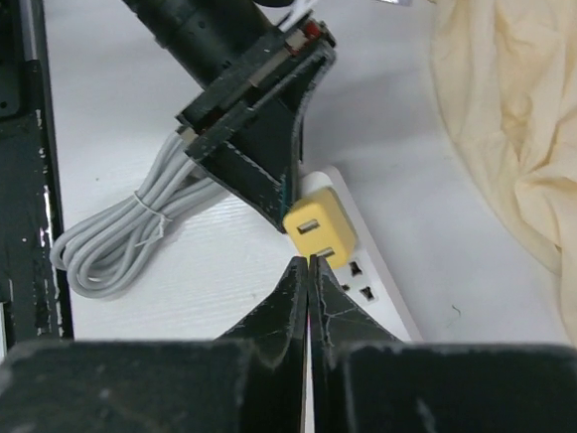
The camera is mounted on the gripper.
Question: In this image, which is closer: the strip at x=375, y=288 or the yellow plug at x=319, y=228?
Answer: the yellow plug

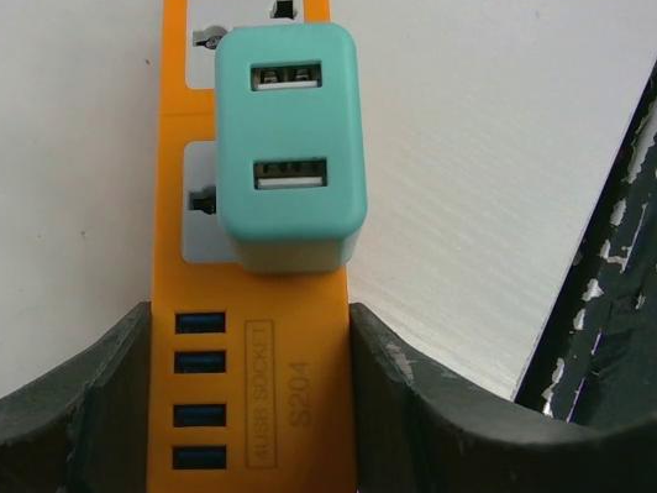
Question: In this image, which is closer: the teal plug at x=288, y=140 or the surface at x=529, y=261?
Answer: the teal plug at x=288, y=140

